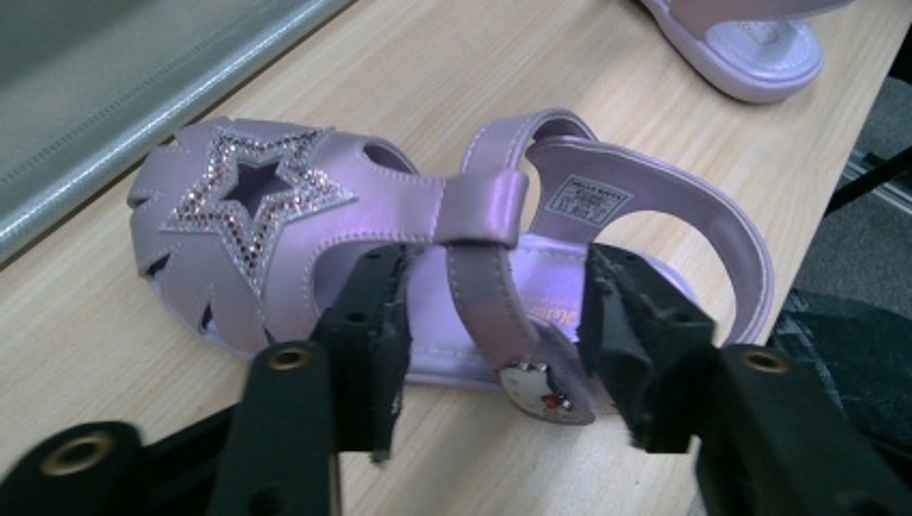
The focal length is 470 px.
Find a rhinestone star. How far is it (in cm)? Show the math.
Position in the image: (295, 192)
Endpoints: (226, 248), (307, 132)
Size in the image = sqrt((307 - 226)^2 + (248 - 132)^2) = 141 px
True size: about 3.6 cm
Distance from the camera = focal length * true size / size in the image = 470 * 3.6 / 141 = 12.0 cm
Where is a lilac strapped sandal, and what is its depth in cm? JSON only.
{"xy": [508, 304], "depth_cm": 9.2}
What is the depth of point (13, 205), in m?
0.149
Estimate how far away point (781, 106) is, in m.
0.210
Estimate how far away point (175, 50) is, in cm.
18.9
